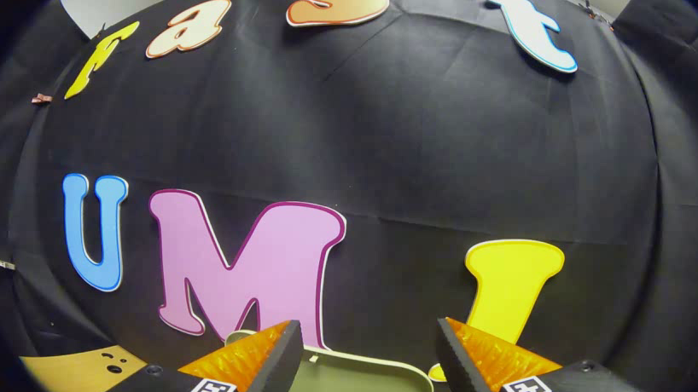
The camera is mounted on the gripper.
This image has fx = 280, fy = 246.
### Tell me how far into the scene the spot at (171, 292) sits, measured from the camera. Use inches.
~15.3 inches

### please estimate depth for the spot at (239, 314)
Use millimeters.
~369 millimeters

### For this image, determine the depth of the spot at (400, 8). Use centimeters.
~37.8 centimeters

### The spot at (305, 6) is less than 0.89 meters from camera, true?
yes

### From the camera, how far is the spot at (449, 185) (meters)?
~0.337 meters

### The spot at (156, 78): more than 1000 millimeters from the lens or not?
no

